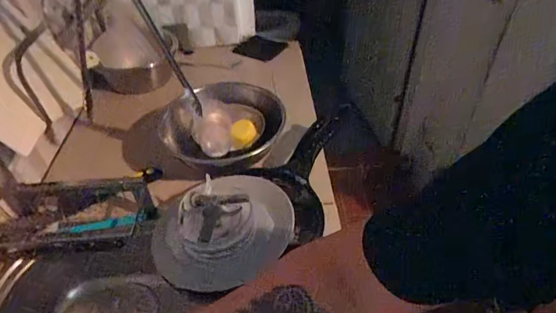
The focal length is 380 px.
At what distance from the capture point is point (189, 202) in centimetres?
59.0

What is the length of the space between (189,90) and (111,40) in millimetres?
641

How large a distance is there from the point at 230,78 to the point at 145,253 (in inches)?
24.43

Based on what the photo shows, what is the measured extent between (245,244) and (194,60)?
67.5 centimetres

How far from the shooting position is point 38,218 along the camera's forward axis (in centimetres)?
64.8

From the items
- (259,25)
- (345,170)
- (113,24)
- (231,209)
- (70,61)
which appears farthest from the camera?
(259,25)

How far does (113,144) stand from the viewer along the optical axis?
2.852ft

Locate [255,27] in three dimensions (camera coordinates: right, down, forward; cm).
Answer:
(-8.7, -50.4, 149.0)

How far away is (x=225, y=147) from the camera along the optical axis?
0.76 metres

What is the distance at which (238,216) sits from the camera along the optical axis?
58.7cm

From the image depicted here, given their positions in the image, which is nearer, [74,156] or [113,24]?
[74,156]

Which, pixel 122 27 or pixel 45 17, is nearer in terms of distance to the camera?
pixel 45 17

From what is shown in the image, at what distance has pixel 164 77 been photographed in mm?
947

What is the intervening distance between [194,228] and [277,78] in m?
0.65

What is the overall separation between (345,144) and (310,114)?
20.76 inches

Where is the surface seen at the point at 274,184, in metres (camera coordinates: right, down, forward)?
(-0.006, 0.047, 0.650)

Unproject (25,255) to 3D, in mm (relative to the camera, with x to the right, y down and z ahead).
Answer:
(-429, 169, 652)

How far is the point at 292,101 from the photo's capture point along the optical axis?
1.16m

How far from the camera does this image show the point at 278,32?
110.6 centimetres

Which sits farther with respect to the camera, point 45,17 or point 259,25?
point 259,25

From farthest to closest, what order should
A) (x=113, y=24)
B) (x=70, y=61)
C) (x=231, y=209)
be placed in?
(x=113, y=24), (x=70, y=61), (x=231, y=209)

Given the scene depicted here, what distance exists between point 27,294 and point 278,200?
0.47m

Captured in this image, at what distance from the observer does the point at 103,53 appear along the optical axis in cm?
118.6
